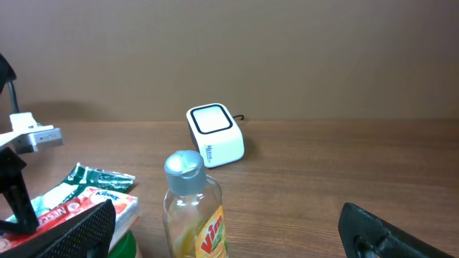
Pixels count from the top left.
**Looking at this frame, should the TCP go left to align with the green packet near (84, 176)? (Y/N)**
Y

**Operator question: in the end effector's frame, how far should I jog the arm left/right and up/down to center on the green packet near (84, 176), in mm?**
275 to the left / 197 down

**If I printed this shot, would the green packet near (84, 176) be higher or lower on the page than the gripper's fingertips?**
higher

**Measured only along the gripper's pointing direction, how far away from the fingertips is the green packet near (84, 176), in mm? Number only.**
290

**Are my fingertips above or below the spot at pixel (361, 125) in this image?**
below

